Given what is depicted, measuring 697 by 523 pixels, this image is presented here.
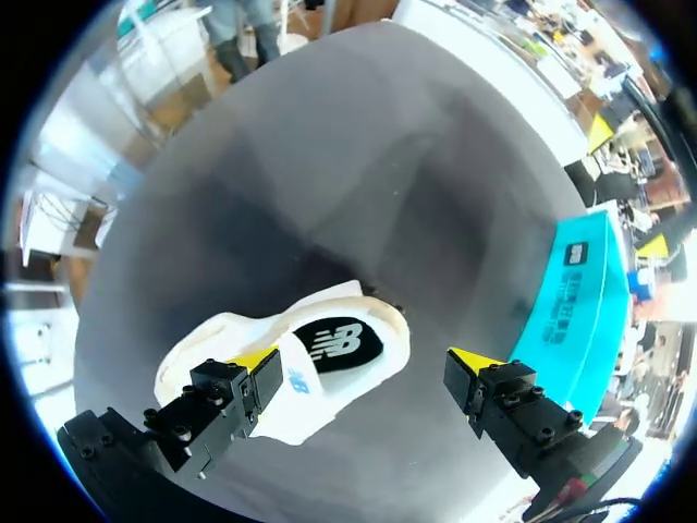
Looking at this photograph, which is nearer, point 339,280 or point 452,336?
point 339,280

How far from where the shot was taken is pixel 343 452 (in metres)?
0.24

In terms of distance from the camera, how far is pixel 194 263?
21.7 centimetres

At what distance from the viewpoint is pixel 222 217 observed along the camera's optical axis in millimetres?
230

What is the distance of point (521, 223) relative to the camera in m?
0.34

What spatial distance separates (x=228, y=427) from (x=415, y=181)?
316mm

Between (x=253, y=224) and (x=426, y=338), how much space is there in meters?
0.25

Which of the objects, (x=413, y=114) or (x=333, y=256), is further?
(x=413, y=114)

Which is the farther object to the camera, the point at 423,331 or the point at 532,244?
the point at 532,244

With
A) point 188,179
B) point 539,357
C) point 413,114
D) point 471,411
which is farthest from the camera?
point 413,114

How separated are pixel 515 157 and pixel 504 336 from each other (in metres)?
0.36

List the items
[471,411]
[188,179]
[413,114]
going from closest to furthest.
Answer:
[471,411]
[188,179]
[413,114]

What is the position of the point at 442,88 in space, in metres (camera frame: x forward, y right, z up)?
(0.334, 0.156, 0.357)

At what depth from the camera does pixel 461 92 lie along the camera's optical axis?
0.35 metres

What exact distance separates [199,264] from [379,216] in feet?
0.74

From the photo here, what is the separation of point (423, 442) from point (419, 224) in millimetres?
321

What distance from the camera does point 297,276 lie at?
0.25 metres

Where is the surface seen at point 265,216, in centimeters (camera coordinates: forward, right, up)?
(24.2, -11.4, 6.0)

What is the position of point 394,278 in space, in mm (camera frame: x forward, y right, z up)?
(273, 36, -12)

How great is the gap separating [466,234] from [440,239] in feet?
0.16

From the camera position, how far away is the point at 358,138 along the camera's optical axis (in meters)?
0.28

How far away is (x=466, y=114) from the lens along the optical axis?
33.9 centimetres

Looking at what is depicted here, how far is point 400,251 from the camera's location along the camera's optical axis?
0.28 meters
